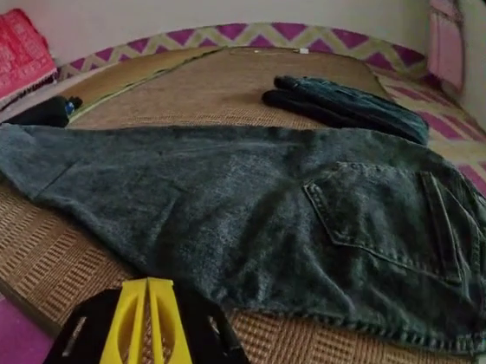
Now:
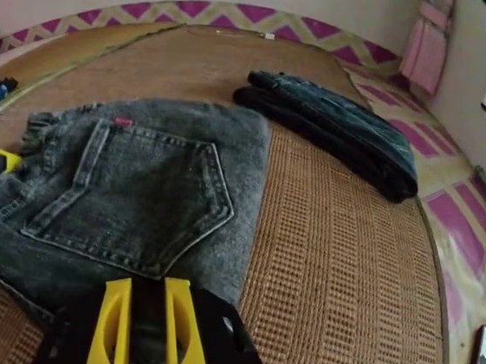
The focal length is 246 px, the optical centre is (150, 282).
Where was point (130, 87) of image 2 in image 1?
[178, 100]
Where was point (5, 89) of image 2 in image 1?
[72, 106]
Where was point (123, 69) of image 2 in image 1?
[172, 87]
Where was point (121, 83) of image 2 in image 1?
[171, 97]
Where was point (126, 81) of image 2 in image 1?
[175, 96]
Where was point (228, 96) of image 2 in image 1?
[257, 99]
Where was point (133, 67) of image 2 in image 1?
[181, 85]
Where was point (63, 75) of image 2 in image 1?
[122, 95]
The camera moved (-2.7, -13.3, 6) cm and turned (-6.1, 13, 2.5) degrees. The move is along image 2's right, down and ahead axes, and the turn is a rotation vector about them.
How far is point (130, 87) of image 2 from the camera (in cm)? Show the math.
In image 1: (178, 100)
Lens distortion: too large to triangulate
Depth ≈ 54.2 cm
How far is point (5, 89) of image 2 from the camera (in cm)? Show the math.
In image 1: (72, 106)
Lens distortion: too large to triangulate
Depth ≈ 61.2 cm
